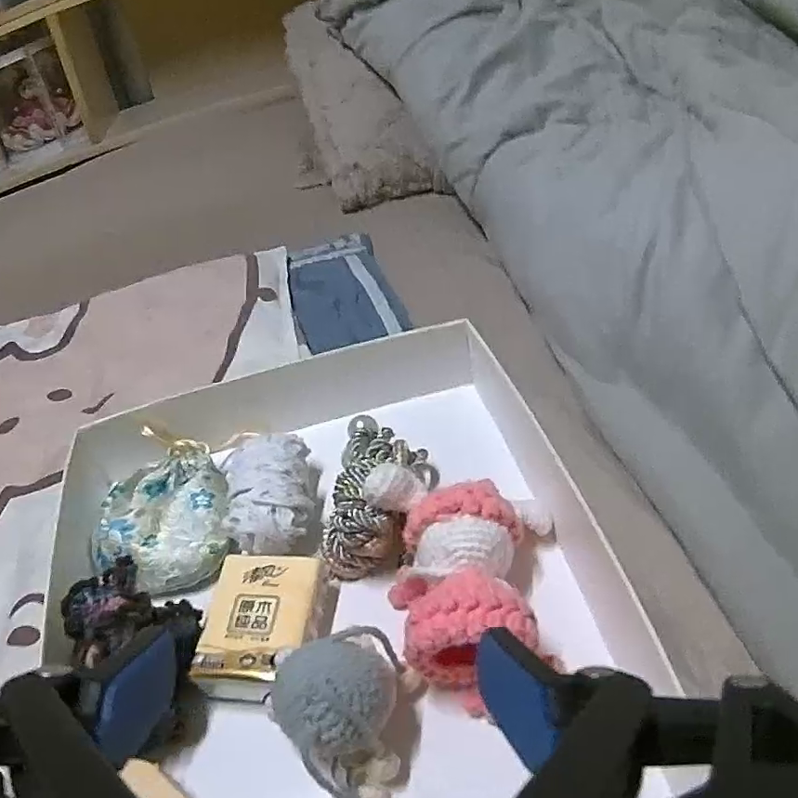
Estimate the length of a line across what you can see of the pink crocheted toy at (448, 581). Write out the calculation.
Physical size ≈ 9.5 cm
Opposite edges: (438, 685), (459, 483)
Size in pixels = sqrt((459 - 438)^2 + (685 - 483)^2) = 203 px
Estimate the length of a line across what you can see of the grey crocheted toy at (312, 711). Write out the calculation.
Physical size ≈ 4.8 cm
Opposite edges: (270, 703), (384, 726)
Size in pixels = sqrt((384 - 270)^2 + (726 - 703)^2) = 116 px
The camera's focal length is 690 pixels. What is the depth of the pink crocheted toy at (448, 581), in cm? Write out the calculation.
Depth = focal length * physical size / size in pixels = 690 * 9.5 / 203 = 32.3 cm
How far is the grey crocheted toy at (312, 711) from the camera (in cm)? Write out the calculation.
Depth = focal length * physical size / size in pixels = 690 * 4.8 / 116 = 28.6 cm
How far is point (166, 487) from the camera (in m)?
0.42
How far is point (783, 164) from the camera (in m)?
0.34
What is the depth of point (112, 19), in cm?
108.6
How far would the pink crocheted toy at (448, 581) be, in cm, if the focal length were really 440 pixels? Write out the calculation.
Depth = focal length * physical size / size in pixels = 440 * 9.5 / 203 = 20.6 cm
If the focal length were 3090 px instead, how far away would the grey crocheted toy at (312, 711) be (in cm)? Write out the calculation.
Depth = focal length * physical size / size in pixels = 3090 * 4.8 / 116 = 127.9 cm
